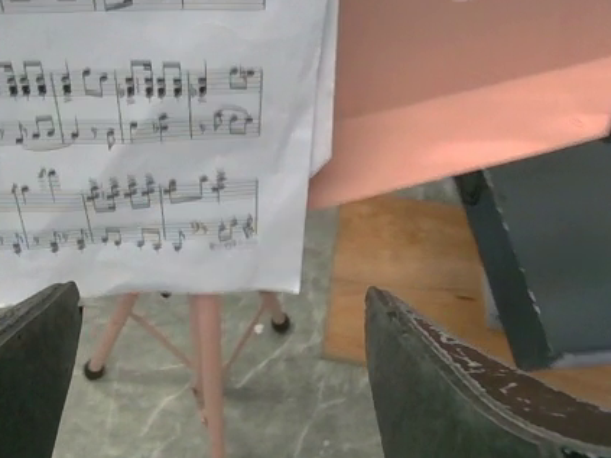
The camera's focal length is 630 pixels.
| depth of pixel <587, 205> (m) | 0.40 |
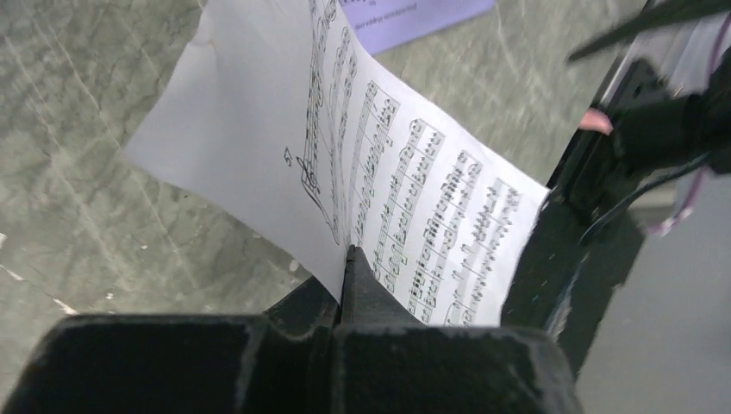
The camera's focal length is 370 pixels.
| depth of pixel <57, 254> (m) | 0.18 |
